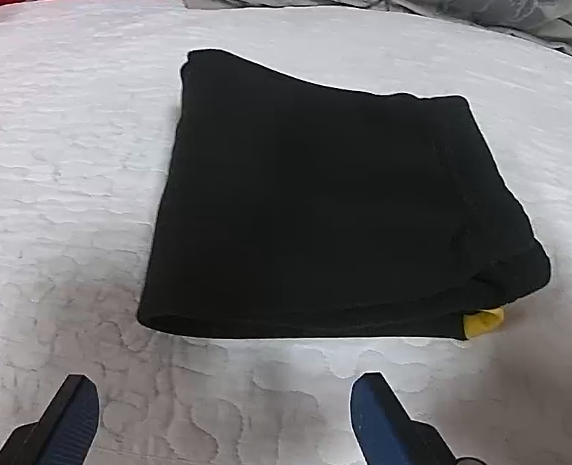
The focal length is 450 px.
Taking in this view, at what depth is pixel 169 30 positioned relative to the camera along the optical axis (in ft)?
1.237

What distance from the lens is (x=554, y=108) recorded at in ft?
1.129

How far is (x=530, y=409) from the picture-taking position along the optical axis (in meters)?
0.187

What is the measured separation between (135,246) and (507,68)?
37.3 centimetres

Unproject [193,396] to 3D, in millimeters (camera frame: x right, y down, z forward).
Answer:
(-38, 70, 179)

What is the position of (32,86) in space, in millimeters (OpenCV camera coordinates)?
(-209, -129, 321)

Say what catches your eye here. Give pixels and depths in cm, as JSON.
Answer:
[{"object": "black pants", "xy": [318, 208], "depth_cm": 18.2}]

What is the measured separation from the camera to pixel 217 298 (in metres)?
0.164

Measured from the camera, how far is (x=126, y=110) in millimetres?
296

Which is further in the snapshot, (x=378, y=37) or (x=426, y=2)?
(x=426, y=2)

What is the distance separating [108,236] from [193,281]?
3.38 inches

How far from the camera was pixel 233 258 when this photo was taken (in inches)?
6.69

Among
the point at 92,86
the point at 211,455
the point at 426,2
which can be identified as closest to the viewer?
the point at 211,455

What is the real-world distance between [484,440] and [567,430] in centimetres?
5.4

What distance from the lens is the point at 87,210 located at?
9.32 inches

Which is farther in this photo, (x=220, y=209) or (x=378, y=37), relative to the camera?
(x=378, y=37)

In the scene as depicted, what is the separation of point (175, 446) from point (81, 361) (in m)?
0.059

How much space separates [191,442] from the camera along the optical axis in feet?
0.554
